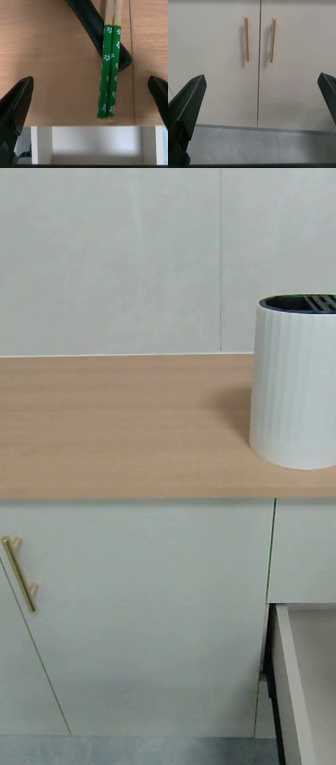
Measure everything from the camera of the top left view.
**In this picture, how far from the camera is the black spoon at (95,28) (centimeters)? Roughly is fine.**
14 cm

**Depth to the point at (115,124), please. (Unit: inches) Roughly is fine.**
6 in

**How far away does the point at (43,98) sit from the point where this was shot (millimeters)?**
149 mm

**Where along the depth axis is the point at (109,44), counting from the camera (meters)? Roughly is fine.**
0.13 m

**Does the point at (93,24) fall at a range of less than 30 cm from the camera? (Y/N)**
Y

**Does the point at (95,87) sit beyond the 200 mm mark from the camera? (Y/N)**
N

